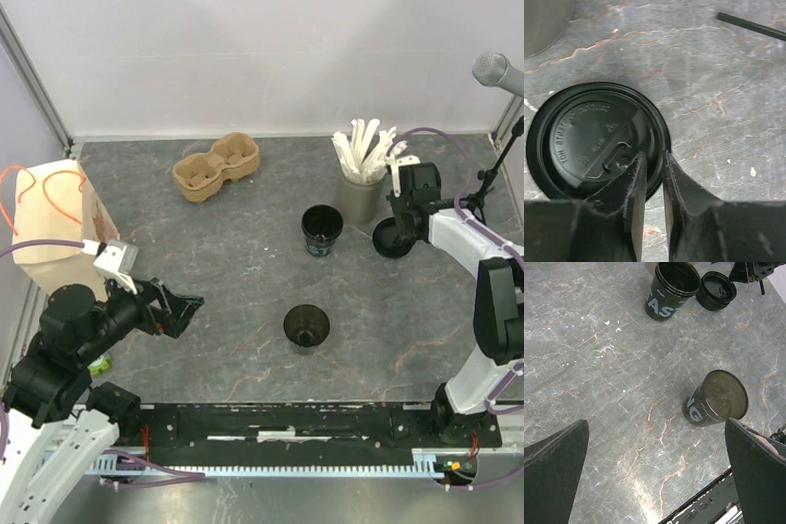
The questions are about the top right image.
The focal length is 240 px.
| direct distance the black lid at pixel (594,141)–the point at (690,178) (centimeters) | 9.1 |
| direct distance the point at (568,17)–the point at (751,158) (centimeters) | 21.1 |
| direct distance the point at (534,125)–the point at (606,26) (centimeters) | 9.1 |
